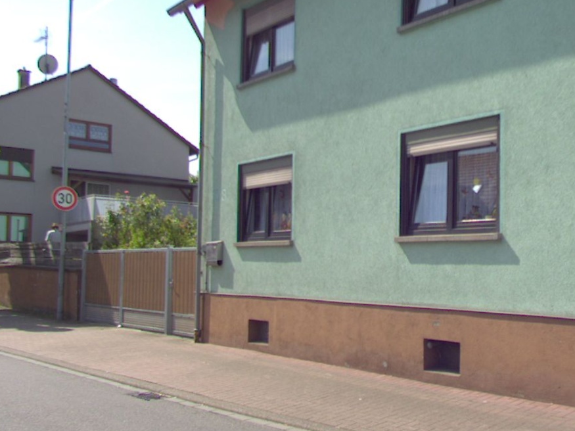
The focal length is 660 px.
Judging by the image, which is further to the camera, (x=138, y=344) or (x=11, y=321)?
(x=11, y=321)

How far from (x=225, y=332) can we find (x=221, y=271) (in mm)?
1025

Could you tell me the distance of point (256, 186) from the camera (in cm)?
1095

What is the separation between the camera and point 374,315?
839 cm

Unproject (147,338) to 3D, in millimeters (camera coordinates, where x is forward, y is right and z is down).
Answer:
(13521, -2729, 2384)

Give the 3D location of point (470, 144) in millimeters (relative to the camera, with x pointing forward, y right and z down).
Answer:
(7401, 2117, -808)

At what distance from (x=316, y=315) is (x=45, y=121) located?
960 inches

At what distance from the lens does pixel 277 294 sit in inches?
403

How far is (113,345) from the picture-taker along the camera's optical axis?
12452 mm

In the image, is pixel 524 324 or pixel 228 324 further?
pixel 228 324

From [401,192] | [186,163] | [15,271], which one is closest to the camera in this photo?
[401,192]

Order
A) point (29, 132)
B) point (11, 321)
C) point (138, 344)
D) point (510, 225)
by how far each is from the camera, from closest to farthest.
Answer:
point (510, 225), point (138, 344), point (11, 321), point (29, 132)

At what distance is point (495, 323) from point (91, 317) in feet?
38.6

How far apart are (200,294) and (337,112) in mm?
4419

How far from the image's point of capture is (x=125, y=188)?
32.3 meters

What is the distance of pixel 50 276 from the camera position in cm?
1808

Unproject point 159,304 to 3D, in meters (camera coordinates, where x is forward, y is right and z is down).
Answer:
(13.62, -2.51, 1.74)

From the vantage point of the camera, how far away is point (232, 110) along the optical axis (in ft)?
38.2

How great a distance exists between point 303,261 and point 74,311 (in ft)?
29.1

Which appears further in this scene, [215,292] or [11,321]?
[11,321]

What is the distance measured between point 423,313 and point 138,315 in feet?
27.1

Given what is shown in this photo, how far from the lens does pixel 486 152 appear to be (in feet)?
25.0

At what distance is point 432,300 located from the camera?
7.72 m
